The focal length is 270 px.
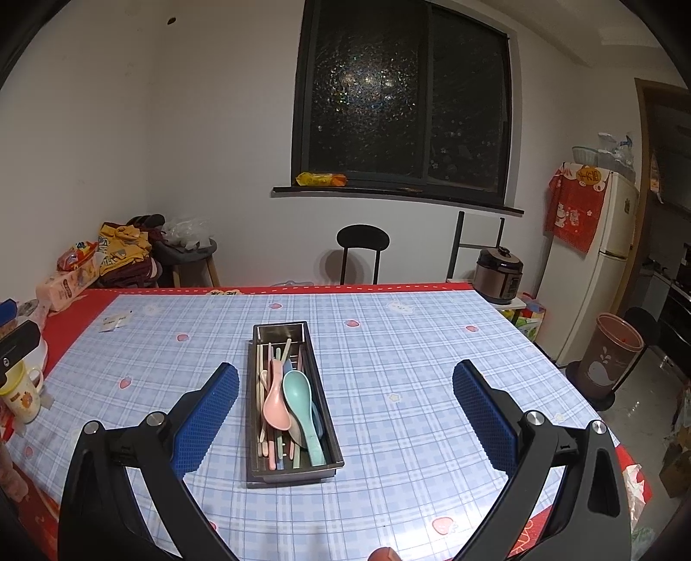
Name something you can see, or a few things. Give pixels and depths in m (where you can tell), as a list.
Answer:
- teal spoon (302, 405): 0.316 m
- table (432, 345): 0.489 m
- steel tray (328, 425): 0.281 m
- pink spoon (275, 401): 0.311 m
- mug (22, 395)

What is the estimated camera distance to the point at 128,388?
0.31m

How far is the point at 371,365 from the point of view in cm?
43.6

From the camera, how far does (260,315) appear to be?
1.822ft

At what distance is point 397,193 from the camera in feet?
4.36

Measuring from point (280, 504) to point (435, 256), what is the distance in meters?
1.52

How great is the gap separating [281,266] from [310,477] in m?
1.25

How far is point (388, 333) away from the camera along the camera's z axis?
52.4cm

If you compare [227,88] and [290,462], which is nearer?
[290,462]

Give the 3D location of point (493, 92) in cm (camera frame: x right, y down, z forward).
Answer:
(101.1, -130.8, 121.1)

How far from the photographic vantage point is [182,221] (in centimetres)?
109.1

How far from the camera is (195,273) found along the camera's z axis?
124.2 cm

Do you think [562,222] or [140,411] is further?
[562,222]

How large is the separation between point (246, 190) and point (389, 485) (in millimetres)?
1327

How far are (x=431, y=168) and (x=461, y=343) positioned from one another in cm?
128.3

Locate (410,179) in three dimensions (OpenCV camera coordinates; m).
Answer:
(0.388, -0.625, 1.424)

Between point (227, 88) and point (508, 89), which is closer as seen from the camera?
point (227, 88)

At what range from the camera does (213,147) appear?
3.583 feet
